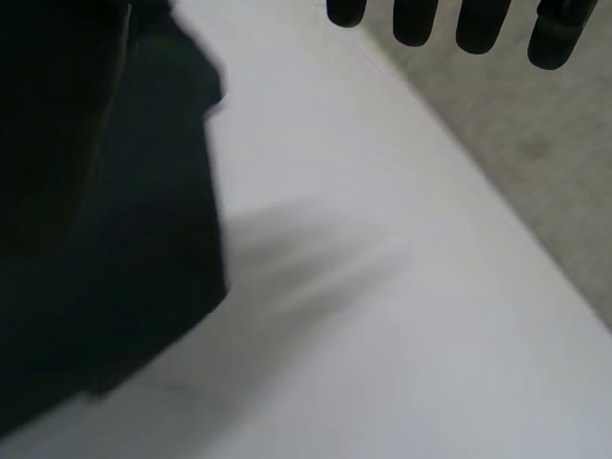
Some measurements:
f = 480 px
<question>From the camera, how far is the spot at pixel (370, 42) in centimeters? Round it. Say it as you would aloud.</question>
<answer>sixty-five centimetres</answer>
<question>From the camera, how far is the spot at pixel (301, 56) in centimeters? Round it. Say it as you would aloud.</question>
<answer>forty-nine centimetres</answer>
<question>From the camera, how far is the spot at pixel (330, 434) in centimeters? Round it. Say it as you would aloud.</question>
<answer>twenty-five centimetres</answer>
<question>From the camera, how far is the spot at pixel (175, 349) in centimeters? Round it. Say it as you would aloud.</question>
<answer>twenty-three centimetres</answer>
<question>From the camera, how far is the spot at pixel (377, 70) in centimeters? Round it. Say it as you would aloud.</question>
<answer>sixty centimetres</answer>
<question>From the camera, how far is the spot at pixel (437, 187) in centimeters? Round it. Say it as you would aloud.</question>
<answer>fifty centimetres</answer>
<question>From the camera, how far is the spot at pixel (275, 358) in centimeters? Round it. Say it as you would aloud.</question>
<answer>twenty-five centimetres</answer>
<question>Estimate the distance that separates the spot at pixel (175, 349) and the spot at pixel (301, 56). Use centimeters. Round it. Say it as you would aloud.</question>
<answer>thirty-six centimetres</answer>
